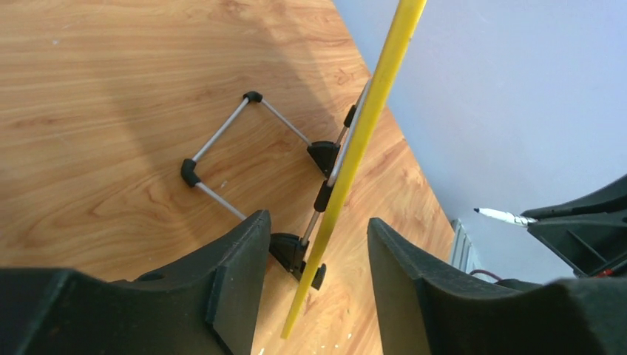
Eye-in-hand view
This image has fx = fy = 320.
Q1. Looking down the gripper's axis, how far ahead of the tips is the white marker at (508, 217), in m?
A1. around 0.085 m

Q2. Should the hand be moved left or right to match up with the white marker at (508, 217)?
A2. right

